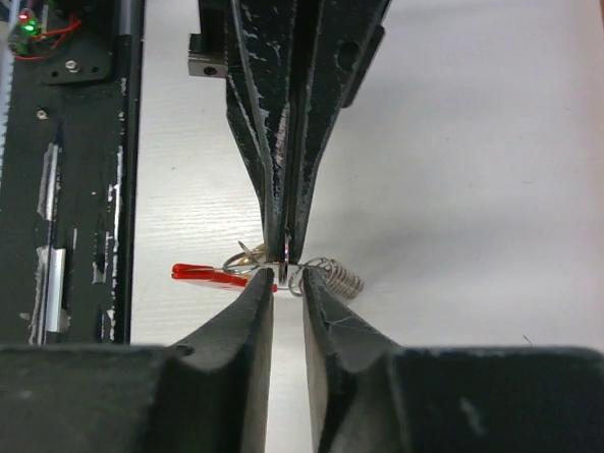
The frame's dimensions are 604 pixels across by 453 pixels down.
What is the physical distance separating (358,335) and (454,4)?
37.1 centimetres

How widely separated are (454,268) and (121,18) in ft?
1.248

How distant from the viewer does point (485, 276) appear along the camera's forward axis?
30.3 cm

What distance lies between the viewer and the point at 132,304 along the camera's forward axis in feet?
1.055

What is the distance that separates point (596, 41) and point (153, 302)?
428 millimetres

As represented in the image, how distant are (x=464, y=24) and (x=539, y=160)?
0.136 m

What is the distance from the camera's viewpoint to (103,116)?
1.173ft

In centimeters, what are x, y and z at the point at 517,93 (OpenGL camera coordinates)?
(18.0, 11.1, -33.3)

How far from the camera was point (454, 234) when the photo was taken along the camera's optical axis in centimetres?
31.2

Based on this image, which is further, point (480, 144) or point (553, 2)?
point (553, 2)

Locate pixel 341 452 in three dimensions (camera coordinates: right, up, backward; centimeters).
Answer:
(0.6, -3.6, -6.2)

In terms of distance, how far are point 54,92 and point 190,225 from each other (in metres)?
0.191

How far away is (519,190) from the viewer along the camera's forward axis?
315mm

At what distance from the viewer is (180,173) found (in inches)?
13.48

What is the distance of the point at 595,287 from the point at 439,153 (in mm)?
152

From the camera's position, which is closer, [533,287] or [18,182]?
[533,287]

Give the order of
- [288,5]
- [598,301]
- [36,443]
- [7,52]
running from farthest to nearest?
[7,52] > [598,301] > [288,5] > [36,443]

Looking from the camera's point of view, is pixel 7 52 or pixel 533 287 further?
pixel 7 52

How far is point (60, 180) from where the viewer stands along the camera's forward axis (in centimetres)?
34.7

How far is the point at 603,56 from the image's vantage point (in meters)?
0.334

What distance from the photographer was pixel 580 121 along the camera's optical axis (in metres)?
0.324

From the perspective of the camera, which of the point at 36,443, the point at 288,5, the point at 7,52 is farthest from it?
the point at 7,52

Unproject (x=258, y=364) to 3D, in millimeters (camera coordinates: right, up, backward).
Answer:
(-9, -28, -80)
